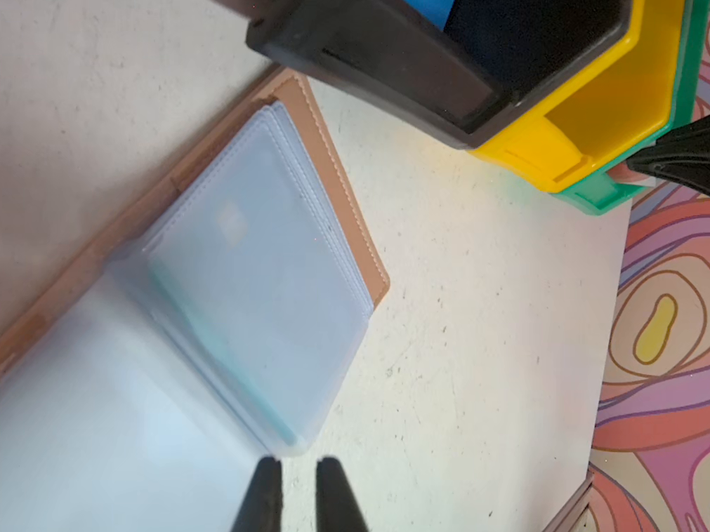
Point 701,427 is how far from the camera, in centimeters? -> about 68.9 centimeters
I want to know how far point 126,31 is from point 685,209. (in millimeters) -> about 777 millimeters
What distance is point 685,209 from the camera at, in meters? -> about 0.699 meters
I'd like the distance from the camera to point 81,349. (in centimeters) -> about 10.5 centimeters
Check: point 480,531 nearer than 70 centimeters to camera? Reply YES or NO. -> YES
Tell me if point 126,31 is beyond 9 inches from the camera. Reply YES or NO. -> NO
